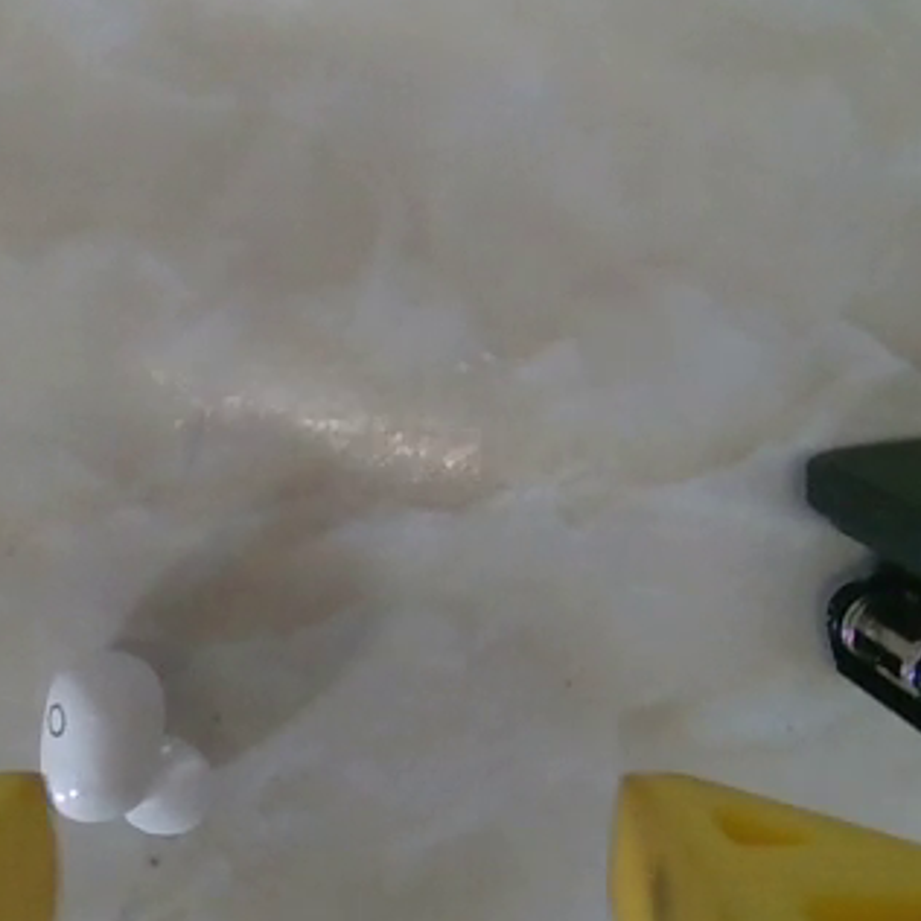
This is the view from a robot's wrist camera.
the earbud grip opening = 2 centimeters
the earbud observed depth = 14 centimeters
